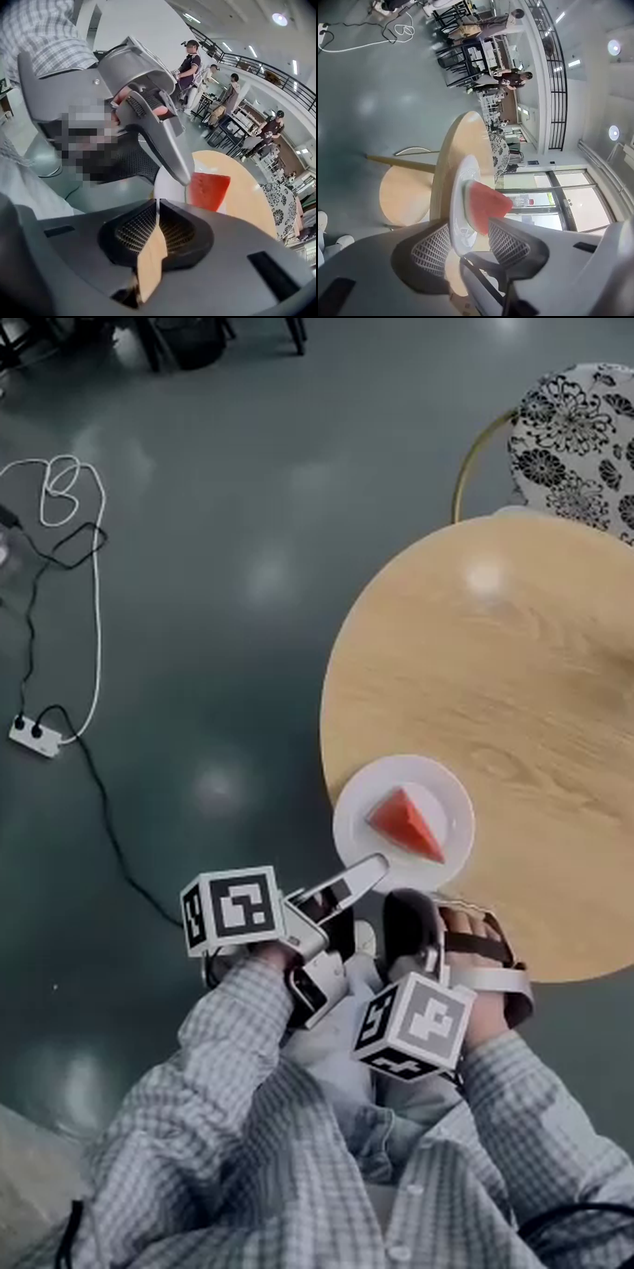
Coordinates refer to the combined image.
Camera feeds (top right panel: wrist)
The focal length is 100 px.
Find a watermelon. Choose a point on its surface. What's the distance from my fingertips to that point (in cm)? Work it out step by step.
Where the fingertips would meet: pixel (479, 215), depth ≈ 11.0 cm
Watermelon: pixel (483, 205), depth ≈ 12.6 cm
Ahead = object depth - fingertip depth = 12.6 - 11.0 = 1.6 cm
Right of the fingertips ≈ 0.7 cm
Down from the fingertips ≈ -0.6 cm
Straight-line distance = sqrt(ahead^2 + right^2 + down^2) = sqrt(1.6^2 + 0.7^2 + (-0.6)^2) = 1.8 cm
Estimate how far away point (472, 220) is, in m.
0.124
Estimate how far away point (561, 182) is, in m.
2.763
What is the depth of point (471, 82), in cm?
147.3
